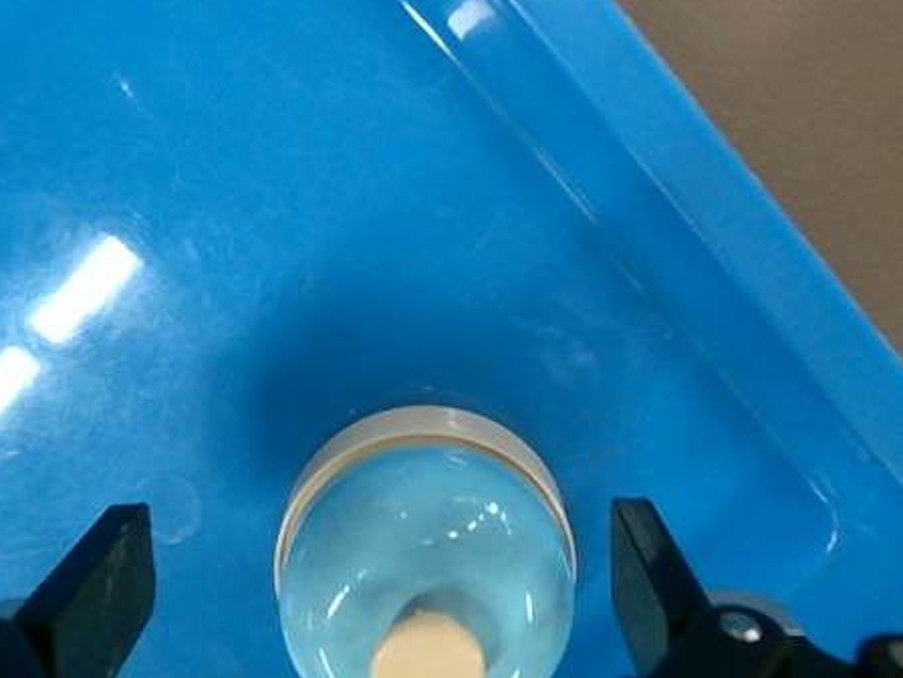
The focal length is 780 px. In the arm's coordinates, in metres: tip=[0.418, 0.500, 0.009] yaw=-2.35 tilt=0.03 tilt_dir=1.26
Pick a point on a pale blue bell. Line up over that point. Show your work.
Pale blue bell: at (422, 549)
Spot straight below the gripper: (380, 515)
Error right in the image ≈ 0.010 m
Error up in the image ≈ 0.003 m
Image right, in the arm's axes = (cos(yaw), sin(yaw)) = (cos(-2.35), sin(-2.35)) = (-0.703, -0.711)
Image up, in the arm's axes = (-sin(yaw), cos(yaw)) = (0.711, -0.703)
Move = error right × image right + error up × image up = 0.010 × (-0.703, -0.711) + 0.003 × (0.711, -0.703) = (-0.005, -0.009) m
Goal = tip + move = (0.418, 0.500) + (-0.005, -0.009) = (0.413, 0.491) m
Length of the move = √((-0.005)² + (-0.009)²) = 0.010 m
Lined up before moving (within 0.02 m)? 0.010 < 0.02, so yes
